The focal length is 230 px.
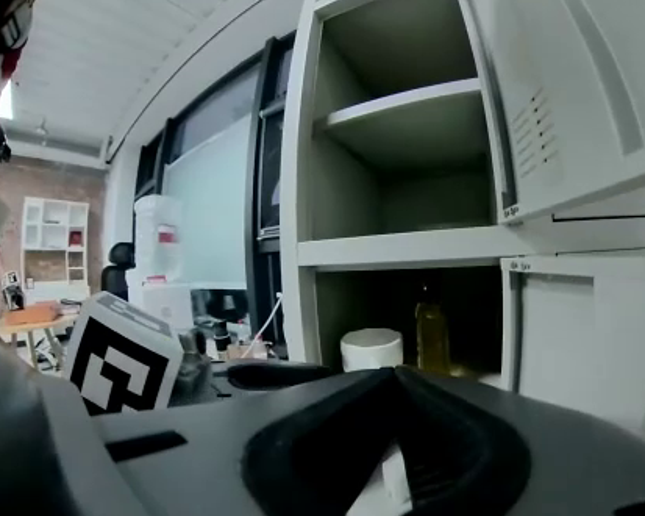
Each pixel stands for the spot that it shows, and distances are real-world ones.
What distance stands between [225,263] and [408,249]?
173.9 cm

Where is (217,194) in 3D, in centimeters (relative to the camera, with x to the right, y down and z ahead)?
(-82.5, -47.4, 183.3)

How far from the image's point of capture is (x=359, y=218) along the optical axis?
498 mm

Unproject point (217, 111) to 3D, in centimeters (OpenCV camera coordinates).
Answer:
(-100.0, -126.2, 194.3)

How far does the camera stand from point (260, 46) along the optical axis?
1.563 m

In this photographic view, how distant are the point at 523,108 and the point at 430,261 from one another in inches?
6.68

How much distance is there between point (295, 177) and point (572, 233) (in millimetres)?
310

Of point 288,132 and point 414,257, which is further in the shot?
point 288,132

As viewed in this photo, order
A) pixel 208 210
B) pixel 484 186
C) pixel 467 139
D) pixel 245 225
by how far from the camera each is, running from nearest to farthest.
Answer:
pixel 467 139 < pixel 484 186 < pixel 245 225 < pixel 208 210

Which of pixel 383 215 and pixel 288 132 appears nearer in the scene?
pixel 288 132

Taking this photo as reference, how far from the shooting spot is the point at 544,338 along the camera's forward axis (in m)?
0.135

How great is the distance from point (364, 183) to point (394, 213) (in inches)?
6.45

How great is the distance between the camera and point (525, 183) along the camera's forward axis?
0.477ft

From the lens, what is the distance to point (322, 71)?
0.355 meters

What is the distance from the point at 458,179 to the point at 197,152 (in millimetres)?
2316

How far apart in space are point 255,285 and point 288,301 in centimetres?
117.5

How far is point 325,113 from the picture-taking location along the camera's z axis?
0.371 meters

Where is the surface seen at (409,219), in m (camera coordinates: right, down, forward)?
(0.238, -0.107, 0.615)

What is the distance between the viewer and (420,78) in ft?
1.590

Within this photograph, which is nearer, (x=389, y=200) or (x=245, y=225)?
(x=389, y=200)

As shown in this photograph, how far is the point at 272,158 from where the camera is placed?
1.470 m

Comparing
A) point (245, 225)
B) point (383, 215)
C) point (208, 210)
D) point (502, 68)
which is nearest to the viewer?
point (502, 68)

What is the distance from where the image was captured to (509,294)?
16.6cm
